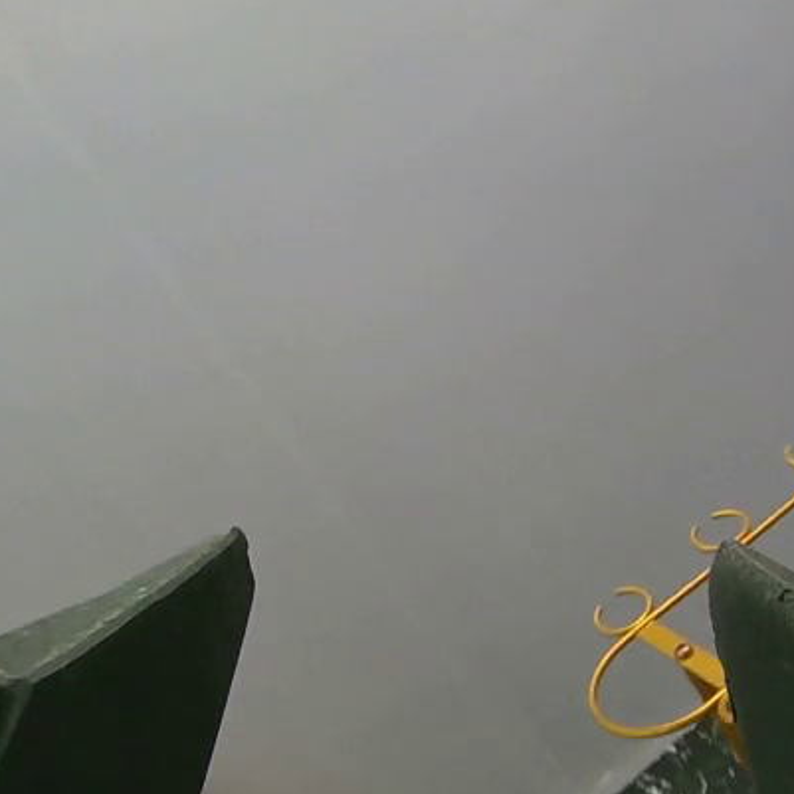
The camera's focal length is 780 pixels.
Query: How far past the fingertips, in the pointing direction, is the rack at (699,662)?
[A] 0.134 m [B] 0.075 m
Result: B
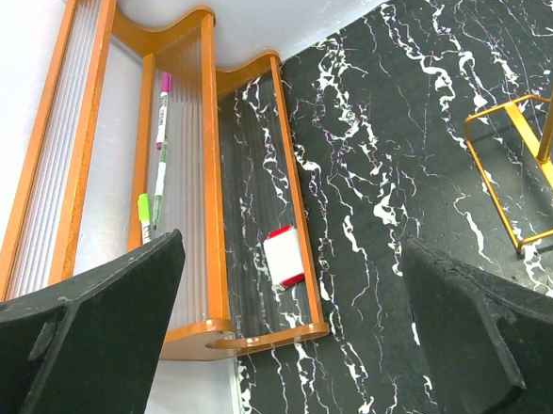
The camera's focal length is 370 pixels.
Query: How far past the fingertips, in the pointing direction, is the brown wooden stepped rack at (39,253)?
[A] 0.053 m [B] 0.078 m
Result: B
